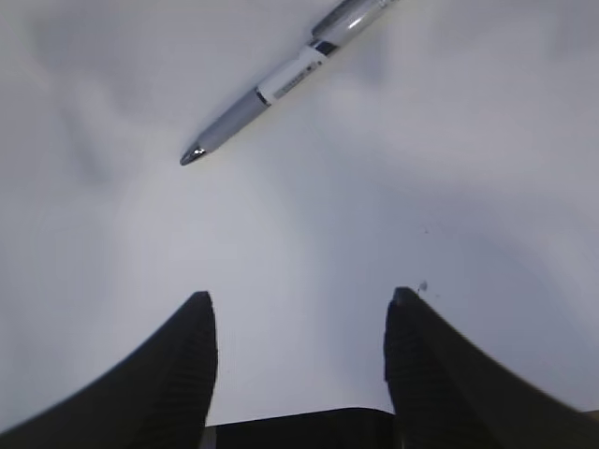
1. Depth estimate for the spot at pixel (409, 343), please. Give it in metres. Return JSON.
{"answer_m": 0.098}
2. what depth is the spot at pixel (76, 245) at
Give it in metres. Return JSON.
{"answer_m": 0.264}
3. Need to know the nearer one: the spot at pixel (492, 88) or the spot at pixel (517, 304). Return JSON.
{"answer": "spot at pixel (492, 88)"}
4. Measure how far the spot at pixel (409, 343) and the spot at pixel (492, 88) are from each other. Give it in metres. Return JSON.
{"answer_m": 0.153}
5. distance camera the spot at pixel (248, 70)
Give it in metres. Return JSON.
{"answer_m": 0.220}
